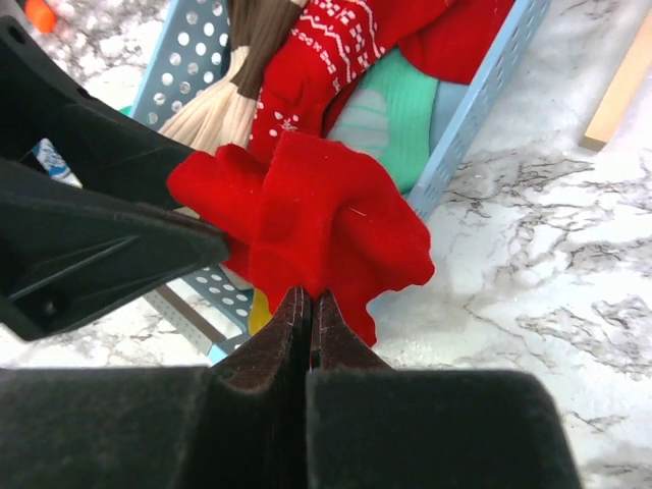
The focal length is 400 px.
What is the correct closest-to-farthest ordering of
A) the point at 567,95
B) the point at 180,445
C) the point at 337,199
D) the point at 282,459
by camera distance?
the point at 180,445 → the point at 282,459 → the point at 337,199 → the point at 567,95

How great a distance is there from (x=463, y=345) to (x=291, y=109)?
0.19m

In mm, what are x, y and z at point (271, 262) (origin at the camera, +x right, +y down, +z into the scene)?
(-22, 6, 150)

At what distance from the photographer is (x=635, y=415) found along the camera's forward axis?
21.9cm

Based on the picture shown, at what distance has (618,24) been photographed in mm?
224

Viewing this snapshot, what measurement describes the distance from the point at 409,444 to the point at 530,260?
0.24 m

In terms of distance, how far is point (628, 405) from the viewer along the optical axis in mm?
221

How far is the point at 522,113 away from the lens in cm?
24.5

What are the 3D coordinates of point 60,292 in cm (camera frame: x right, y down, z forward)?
(-10.7, 1.8, 15.7)

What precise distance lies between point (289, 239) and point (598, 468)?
0.23m

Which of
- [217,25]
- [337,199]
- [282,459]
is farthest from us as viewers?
[217,25]

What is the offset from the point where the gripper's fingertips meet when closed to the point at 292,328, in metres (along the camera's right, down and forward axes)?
(-0.003, 0.001, -0.048)

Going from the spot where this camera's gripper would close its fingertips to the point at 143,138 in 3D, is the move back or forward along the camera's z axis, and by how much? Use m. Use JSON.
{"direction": "forward", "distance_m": 0.040}

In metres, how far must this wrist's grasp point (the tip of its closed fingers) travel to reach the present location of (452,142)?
0.10

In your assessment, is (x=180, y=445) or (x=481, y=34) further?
(x=481, y=34)

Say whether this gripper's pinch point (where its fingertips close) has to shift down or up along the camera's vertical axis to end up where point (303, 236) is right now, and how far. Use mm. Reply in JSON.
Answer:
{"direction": "up", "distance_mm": 23}

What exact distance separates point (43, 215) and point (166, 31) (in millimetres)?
184

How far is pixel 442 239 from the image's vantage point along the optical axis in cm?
26.5

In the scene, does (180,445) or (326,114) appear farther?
(326,114)

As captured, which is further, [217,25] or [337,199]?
[217,25]

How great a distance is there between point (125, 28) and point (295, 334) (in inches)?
17.40

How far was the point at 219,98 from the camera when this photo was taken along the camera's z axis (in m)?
0.28

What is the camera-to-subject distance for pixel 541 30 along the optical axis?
0.789ft

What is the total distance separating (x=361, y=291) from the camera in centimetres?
14.1

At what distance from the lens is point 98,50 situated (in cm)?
42.4

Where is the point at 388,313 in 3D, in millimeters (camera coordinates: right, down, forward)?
(42, 46, 282)

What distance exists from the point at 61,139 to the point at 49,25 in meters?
0.39
